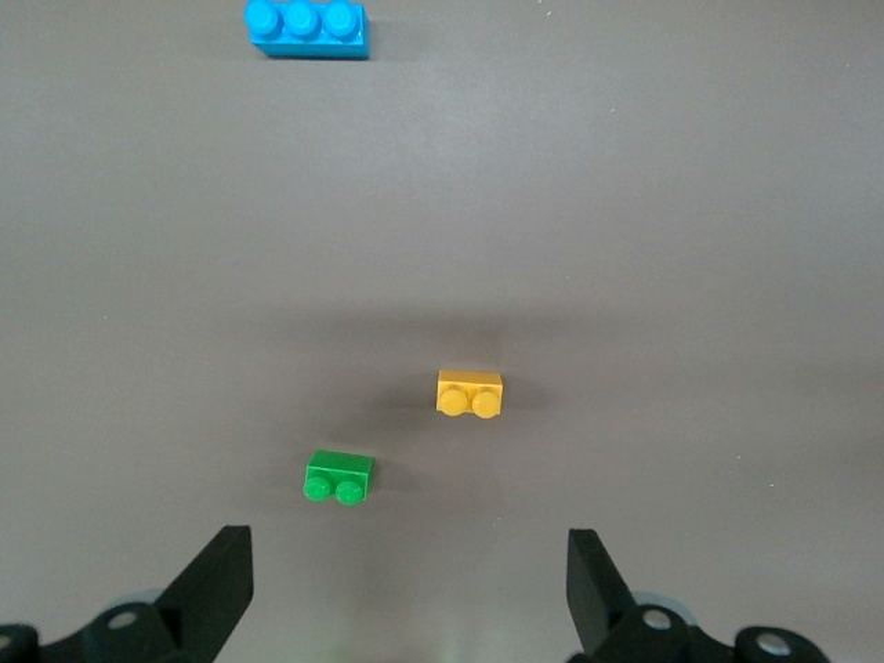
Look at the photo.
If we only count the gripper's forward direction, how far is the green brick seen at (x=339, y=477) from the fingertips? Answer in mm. Approx. 364 mm.
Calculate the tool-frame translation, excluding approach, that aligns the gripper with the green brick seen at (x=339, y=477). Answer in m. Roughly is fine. 0.10 m to the left, then 0.11 m down.
